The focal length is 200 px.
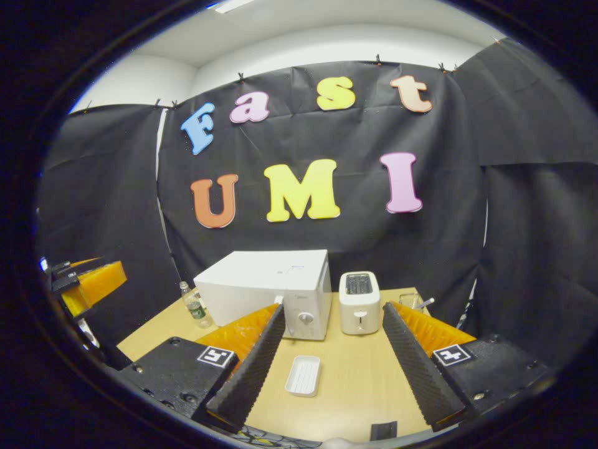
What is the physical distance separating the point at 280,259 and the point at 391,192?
1.868 feet

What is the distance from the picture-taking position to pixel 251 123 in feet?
3.031

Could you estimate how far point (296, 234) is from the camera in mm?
966

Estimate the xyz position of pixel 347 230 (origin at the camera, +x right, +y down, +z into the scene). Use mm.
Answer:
(220, 31, 882)

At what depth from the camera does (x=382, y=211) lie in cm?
81.5

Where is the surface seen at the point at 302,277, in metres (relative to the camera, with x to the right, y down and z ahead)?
(0.007, 0.168, 0.532)

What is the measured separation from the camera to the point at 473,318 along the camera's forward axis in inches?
24.21

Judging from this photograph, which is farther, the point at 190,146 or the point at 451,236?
the point at 190,146

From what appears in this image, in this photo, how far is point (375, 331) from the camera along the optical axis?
19.68 inches

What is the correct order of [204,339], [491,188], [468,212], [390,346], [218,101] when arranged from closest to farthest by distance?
[204,339], [390,346], [491,188], [468,212], [218,101]

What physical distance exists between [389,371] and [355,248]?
0.627 metres

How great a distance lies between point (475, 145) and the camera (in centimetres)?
57.7

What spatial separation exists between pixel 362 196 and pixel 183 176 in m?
1.072

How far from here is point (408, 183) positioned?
75.5cm

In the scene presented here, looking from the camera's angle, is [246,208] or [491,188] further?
[246,208]

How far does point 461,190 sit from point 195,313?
1256 millimetres

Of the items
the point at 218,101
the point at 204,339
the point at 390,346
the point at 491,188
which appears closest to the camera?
the point at 204,339

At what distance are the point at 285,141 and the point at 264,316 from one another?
963 millimetres

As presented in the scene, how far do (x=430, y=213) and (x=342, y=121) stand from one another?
0.647 meters

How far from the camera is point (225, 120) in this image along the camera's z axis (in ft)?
3.129

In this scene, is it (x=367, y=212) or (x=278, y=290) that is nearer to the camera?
(x=278, y=290)

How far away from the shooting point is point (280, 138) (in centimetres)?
91.8

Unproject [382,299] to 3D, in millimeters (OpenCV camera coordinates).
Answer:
(325, 340, 687)
